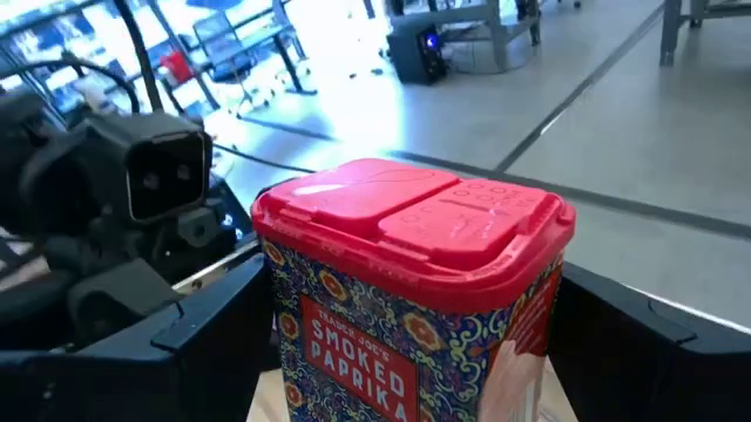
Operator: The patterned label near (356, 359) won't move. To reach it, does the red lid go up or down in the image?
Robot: down
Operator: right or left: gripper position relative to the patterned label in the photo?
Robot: right
